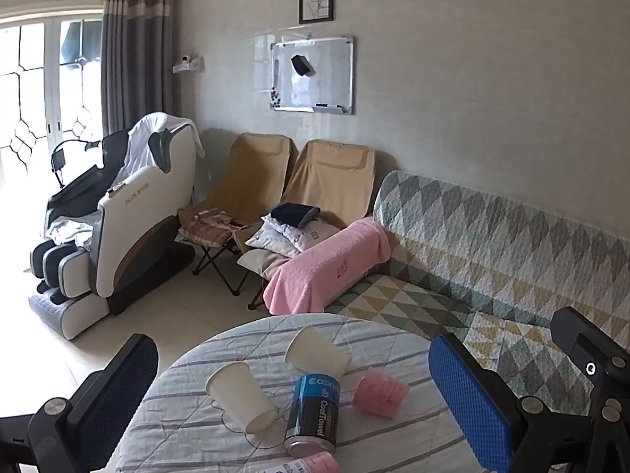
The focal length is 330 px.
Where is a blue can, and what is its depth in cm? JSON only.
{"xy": [314, 413], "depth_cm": 36.8}
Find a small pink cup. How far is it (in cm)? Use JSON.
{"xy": [379, 393], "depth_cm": 40.1}
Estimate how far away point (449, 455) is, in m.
0.338
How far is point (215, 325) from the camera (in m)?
1.693
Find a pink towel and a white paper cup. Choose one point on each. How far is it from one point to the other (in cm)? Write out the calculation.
Pink towel: pixel (323, 271), depth ≈ 114.5 cm
White paper cup: pixel (232, 387), depth ≈ 40.6 cm
Difference in the image plane ≈ 21.5 cm
Depth difference = 114.5 - 40.6 = 73.9 cm
Distance = √(difference in the image plane² + depth difference²) = √(21.5² + 73.9²) = 77.0 cm
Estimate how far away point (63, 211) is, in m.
1.739
